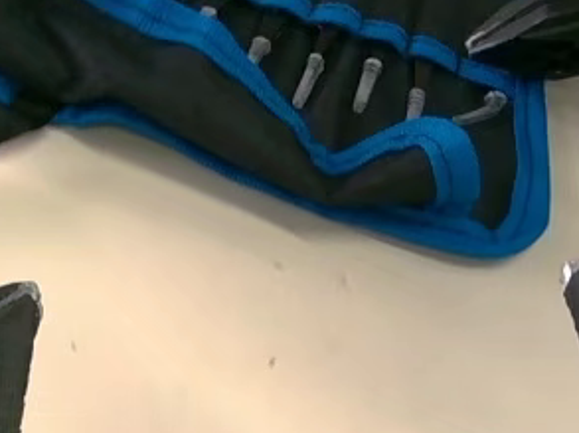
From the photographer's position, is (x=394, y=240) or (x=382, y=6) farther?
(x=382, y=6)

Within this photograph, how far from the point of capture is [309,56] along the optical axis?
0.845 ft

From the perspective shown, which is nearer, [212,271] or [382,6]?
[212,271]

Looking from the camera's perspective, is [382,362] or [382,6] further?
[382,6]

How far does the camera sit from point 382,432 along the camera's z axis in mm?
178

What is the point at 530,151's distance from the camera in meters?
0.25

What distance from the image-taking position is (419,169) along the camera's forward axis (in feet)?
0.69

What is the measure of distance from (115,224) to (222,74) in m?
0.05

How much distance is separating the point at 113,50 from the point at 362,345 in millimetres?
103

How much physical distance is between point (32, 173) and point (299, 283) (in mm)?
76

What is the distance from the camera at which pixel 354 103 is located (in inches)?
9.67

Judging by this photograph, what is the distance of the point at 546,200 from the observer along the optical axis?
0.788ft

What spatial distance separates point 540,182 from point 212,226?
10.5 cm

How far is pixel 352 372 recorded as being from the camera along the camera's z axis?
18.7cm

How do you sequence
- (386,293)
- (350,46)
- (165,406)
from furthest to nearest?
(350,46) → (386,293) → (165,406)

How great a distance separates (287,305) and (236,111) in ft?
0.18

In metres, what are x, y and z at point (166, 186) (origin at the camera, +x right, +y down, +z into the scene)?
(-0.034, -0.008, 0.212)

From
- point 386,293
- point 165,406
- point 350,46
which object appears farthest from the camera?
point 350,46

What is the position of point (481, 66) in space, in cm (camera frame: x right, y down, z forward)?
(6.7, -5.3, 27.8)

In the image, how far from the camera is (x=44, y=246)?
7.37 inches

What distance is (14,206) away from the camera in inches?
7.61

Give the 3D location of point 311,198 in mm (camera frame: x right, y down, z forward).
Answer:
(6, -5, 218)

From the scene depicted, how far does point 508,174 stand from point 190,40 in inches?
4.20
